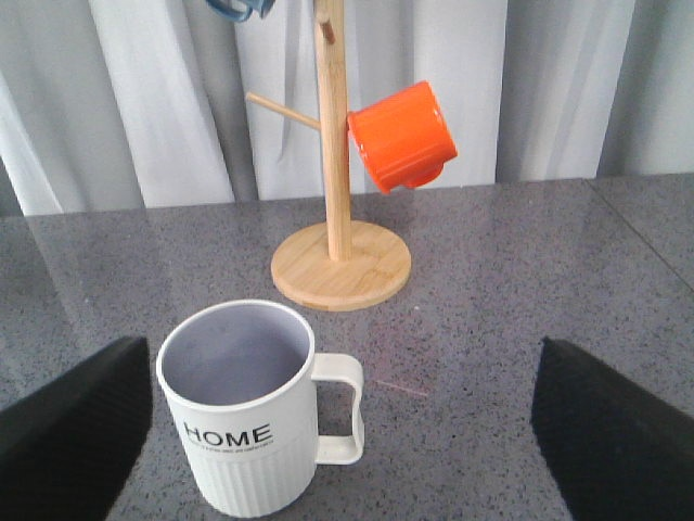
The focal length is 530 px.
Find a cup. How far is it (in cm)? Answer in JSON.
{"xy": [240, 368], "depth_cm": 34.3}
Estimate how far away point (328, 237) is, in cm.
49.6
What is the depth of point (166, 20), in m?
0.51
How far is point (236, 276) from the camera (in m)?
0.51
